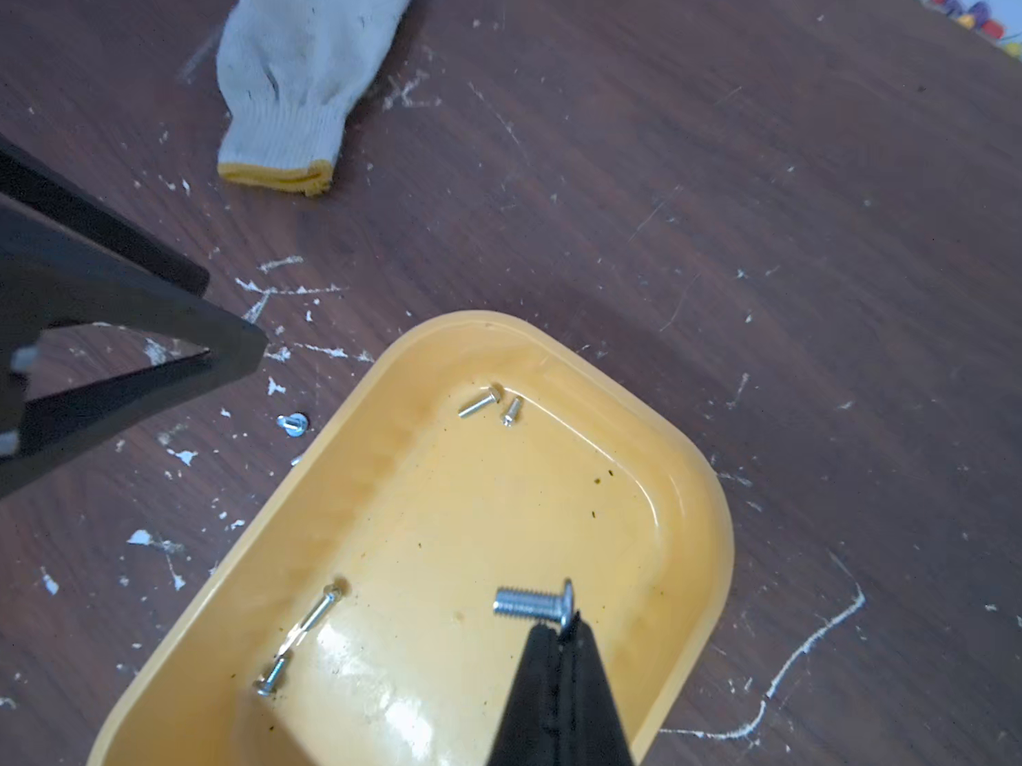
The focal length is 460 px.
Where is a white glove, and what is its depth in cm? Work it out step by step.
Location: (304, 46)
Edge pixels: (220, 41), (356, 101)
Apparent size = √((356 − 220)² + (101 − 41)²) = 149 px
Physical size ≈ 9.5 cm
Depth = focal length × physical size ÷ apparent size = 460 × 9.5 ÷ 149 = 29.3 cm
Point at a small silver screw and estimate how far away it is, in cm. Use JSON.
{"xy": [547, 611], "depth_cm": 10.2}
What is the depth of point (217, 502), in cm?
24.6
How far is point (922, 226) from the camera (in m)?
0.276
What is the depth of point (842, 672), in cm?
22.7
